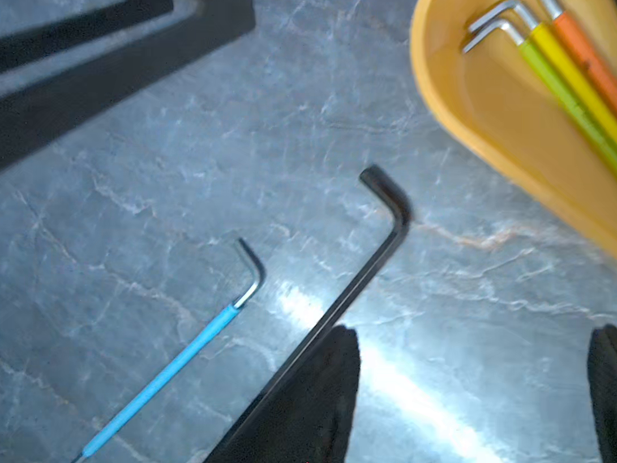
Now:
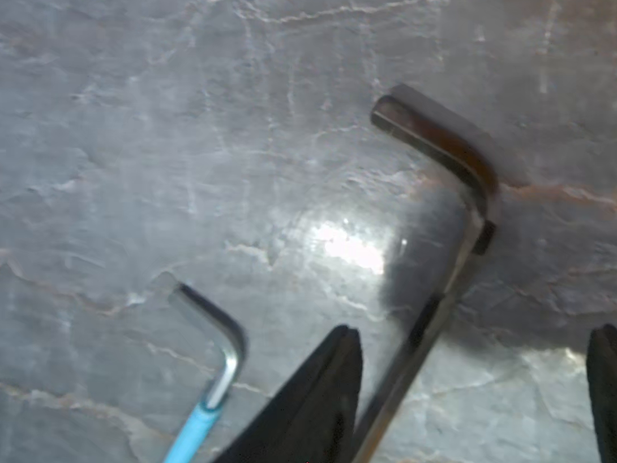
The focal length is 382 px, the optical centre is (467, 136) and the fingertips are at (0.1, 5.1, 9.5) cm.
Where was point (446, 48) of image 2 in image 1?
[400, 154]
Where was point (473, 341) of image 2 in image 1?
[380, 298]
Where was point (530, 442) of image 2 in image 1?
[398, 361]
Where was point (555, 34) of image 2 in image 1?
[447, 159]
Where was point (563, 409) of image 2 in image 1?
[416, 345]
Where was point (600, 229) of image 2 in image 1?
[451, 252]
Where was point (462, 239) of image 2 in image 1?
[387, 243]
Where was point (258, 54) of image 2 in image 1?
[316, 136]
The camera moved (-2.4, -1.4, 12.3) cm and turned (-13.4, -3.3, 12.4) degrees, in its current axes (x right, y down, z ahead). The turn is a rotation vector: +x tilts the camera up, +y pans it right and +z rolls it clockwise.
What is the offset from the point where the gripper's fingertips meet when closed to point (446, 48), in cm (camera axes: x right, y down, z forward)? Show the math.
In image 1: (400, 154)
Lens distortion: small
With the camera's turn undone = (400, 154) rotated by (13.4, 3.3, -12.4) degrees = (417, 77)
Parallax in x = 417 - 446 = -29 px
Pixels from centre = 417 - 467 = -50 px
Depth = (focal length * move right - pixels from centre * move ahead) / parallax = (382 * (-2.4) - (-50) * 12.3) / (-29) = (-916.8 - (-615)) / (-29) = -301.8 / (-29) = 10.4 cm
Right of the camera ~ -0.6 cm
Down from the camera ~ -2.2 cm
From the fingertips = (right, down, depth) - fingertips = (-0.6, -2.2, 10.4) - (0.1, 5.1, 9.5) = (-0.7, -7.3, 0.9) cm
Between the fingers? no
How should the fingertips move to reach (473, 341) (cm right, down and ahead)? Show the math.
In image 1: (380, 298)
Lens distortion: small
With the camera's turn undone = (380, 298) rotated by (13.4, 3.3, -12.4) degrees = (433, 211)
Parallax in y = 211 - 341 = -130 px
Pixels from centre = 211 - 136 = 75 px
Depth = (focal length * move down - pixels from centre * move ahead) / parallax = (382 * (-1.4) - 75 * 12.3) / (-130) = (-534.8 - 922.5) / (-130) = -1457.3 / (-130) = 11.2 cm
Right of the camera ~ 0.2 cm
Down from the camera ~ 5.6 cm
From the fingertips = (right, down, depth) - fingertips = (0.2, 5.6, 11.2) - (0.1, 5.1, 9.5) = (0.1, 0.5, 1.7) cm
Between the fingers? maybe
